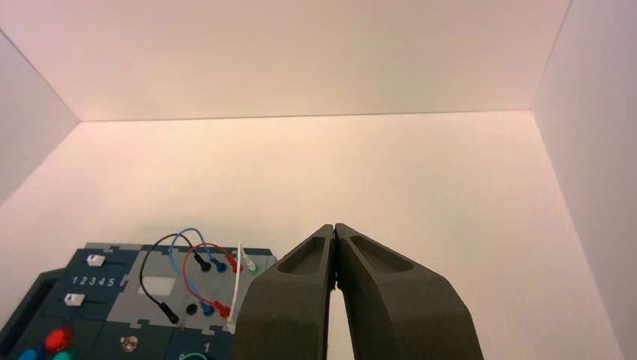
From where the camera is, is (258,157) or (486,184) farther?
(258,157)

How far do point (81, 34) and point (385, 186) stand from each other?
72.6 centimetres

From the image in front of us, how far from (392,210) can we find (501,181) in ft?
0.66

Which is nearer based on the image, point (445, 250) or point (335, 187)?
point (445, 250)

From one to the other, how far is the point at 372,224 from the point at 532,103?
432 mm

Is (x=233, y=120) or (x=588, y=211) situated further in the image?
(x=233, y=120)

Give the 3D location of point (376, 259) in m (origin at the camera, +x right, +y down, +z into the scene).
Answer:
(0.019, 0.026, 0.099)

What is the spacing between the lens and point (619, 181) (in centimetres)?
40.4

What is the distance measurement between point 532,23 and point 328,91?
38.7cm

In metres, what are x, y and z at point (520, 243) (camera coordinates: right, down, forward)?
(0.309, 0.100, 0.482)

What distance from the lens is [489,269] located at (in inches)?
18.23

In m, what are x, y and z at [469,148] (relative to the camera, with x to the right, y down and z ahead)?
(0.297, -0.056, 0.618)

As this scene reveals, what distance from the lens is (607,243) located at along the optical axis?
418 mm

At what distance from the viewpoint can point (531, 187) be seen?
0.54 m

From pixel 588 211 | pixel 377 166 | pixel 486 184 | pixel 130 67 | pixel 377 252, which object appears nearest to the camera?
pixel 377 252

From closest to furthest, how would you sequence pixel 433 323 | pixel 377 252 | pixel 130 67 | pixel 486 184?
pixel 433 323
pixel 377 252
pixel 486 184
pixel 130 67

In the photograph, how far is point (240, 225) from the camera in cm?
58.2

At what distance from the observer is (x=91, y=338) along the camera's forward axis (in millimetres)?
396

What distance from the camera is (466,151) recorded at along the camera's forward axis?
2.019 ft

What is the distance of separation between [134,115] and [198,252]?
576mm

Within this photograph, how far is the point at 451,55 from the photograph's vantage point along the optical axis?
0.60 meters

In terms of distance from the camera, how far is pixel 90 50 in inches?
28.18

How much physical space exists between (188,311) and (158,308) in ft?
0.15
